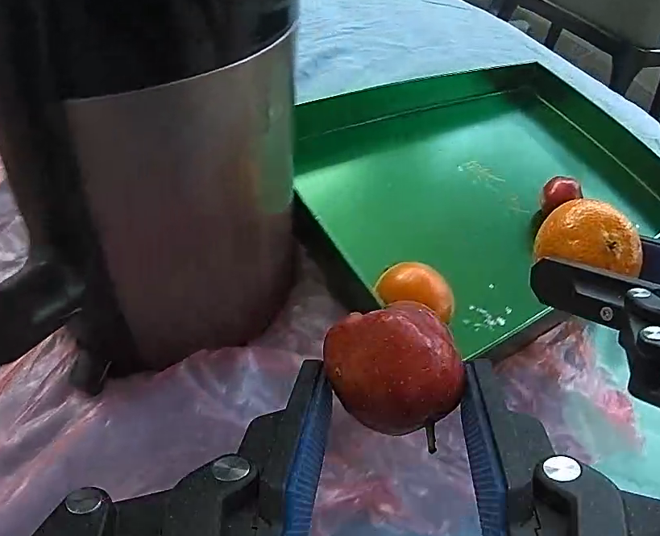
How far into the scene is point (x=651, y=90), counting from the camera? 135.7 cm
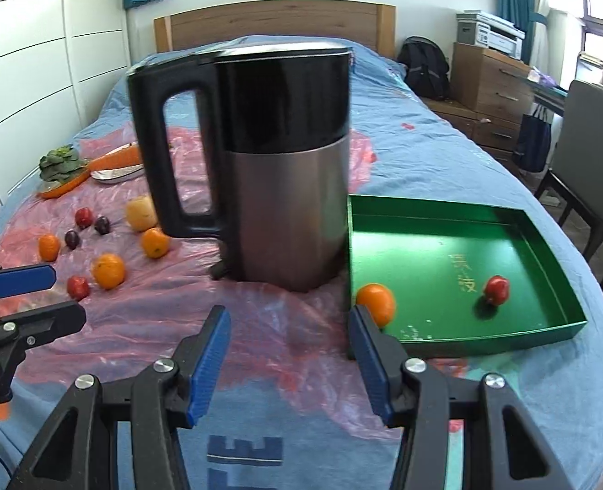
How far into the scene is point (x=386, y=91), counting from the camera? 107.3 cm
